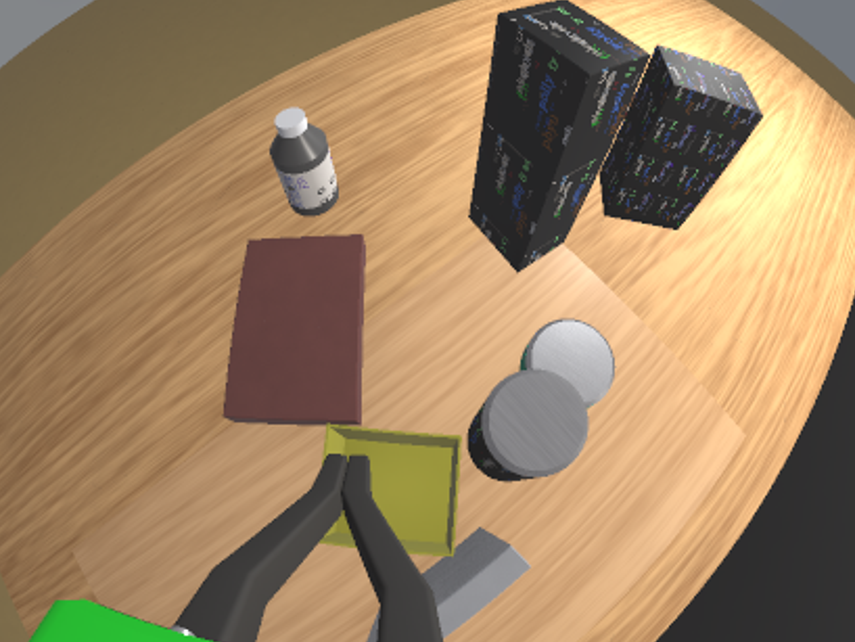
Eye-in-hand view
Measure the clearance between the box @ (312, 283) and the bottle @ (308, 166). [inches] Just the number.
1.8
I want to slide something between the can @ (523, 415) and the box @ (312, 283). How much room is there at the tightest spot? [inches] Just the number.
3.7
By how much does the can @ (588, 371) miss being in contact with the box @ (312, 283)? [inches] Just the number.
5.7
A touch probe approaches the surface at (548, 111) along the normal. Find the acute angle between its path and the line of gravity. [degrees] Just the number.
90
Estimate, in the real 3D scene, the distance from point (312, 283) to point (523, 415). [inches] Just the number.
9.2
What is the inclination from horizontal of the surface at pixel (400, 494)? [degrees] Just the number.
0
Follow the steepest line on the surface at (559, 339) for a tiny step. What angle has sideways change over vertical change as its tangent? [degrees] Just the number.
90
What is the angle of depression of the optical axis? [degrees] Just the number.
68
